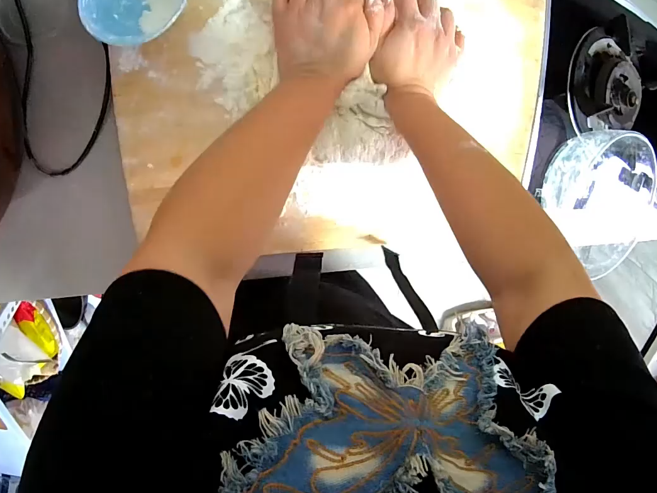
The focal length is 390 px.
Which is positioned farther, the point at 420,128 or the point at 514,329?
the point at 420,128

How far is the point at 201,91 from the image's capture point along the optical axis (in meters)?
0.397

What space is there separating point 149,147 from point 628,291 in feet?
6.260

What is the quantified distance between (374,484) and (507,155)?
0.514m

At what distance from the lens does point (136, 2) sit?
31.8cm

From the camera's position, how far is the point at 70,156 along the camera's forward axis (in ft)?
1.287

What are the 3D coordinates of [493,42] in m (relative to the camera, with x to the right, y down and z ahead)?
(0.237, -0.288, 0.456)

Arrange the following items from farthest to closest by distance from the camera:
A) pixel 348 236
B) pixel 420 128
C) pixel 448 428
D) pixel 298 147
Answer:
1. pixel 348 236
2. pixel 420 128
3. pixel 298 147
4. pixel 448 428

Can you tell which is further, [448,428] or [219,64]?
[219,64]

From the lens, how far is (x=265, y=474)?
0.147 m

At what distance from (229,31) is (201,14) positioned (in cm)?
3.7

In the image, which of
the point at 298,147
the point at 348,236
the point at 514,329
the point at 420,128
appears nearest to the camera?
the point at 514,329

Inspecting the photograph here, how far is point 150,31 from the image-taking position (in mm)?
324

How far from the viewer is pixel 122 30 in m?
0.312

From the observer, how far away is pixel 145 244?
23.0 centimetres

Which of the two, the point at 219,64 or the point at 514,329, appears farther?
the point at 219,64

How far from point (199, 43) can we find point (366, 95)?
0.624ft

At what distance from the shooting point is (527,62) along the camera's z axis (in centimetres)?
46.4

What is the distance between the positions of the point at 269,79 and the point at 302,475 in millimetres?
362

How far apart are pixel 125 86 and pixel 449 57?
357 millimetres

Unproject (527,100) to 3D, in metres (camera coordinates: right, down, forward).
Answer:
(0.299, -0.220, 0.494)

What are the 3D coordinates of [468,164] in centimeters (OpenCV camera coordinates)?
(12.9, -7.7, 33.6)

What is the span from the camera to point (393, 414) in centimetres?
17.6
